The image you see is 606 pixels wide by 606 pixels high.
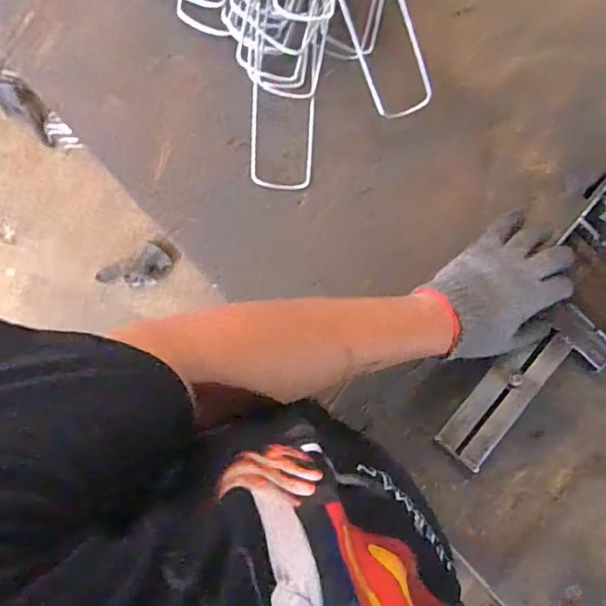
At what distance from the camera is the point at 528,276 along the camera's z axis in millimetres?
475

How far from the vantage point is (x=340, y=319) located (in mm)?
413

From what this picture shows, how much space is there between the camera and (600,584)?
510 millimetres

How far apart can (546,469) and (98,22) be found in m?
0.64

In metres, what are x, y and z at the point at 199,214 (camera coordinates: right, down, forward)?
(-0.097, -0.086, 0.580)

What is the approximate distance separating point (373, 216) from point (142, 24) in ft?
0.98

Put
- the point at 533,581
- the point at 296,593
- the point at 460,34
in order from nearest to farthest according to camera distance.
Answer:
1. the point at 296,593
2. the point at 533,581
3. the point at 460,34

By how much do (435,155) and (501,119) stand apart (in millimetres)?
80

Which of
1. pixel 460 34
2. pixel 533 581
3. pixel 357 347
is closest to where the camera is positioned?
pixel 357 347

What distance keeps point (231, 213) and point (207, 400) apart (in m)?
0.29

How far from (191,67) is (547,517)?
23.30 inches

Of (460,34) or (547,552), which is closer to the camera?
(547,552)

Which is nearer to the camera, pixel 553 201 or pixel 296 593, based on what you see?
pixel 296 593

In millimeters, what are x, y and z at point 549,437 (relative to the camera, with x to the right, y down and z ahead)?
(254, 138, 510)

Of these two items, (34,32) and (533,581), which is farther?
(34,32)

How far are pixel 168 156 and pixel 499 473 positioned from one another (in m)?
0.47

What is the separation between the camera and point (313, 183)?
588mm

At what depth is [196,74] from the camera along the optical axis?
1.988 ft

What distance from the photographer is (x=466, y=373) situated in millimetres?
517

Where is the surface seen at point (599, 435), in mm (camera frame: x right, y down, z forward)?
(309, 138, 507)

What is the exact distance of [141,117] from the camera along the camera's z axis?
601 mm

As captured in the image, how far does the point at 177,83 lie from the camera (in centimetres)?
60.7

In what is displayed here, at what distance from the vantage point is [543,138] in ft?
1.82
